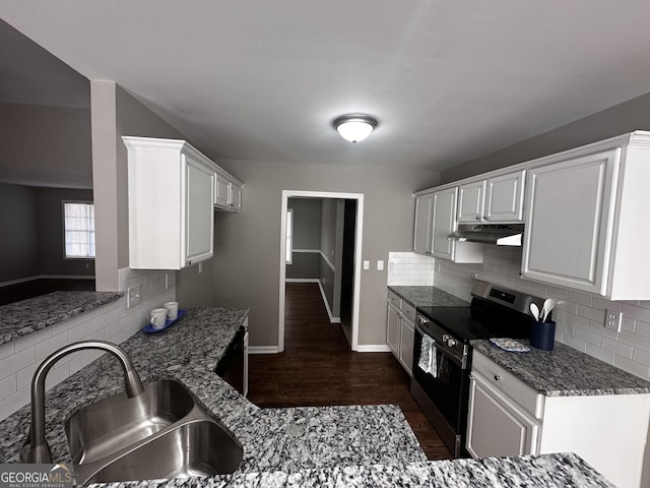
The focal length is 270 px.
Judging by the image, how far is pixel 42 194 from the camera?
6742 millimetres

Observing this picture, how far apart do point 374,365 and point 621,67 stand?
3.18 metres

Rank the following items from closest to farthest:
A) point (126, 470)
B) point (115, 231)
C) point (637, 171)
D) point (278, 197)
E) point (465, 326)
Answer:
1. point (126, 470)
2. point (637, 171)
3. point (115, 231)
4. point (465, 326)
5. point (278, 197)

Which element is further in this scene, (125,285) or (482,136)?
(482,136)

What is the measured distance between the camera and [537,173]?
1760mm

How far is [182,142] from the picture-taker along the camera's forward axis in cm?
166

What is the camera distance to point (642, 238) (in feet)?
4.38

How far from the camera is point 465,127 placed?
2.09m

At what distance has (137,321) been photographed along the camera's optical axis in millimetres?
1896

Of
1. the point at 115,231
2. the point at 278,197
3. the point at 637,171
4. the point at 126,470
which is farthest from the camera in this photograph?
the point at 278,197

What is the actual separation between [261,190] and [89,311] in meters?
2.26

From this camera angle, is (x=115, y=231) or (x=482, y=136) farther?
(x=482, y=136)

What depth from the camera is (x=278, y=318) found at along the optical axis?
3557 mm

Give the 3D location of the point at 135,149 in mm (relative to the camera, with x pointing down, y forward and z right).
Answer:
(-575, 1672, -1160)

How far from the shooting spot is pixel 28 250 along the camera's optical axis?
656 cm

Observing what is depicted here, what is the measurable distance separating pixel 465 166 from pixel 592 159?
5.87 ft

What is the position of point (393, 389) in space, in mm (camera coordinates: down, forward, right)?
(1516, 2840, 713)

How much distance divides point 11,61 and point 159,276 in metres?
1.51

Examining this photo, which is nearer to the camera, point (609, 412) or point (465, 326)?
point (609, 412)

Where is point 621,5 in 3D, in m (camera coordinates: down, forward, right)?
(-0.82, 0.94, 1.01)

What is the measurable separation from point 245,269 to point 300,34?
2.81 metres

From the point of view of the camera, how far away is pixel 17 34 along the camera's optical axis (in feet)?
4.34

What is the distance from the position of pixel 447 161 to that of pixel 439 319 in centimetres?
184
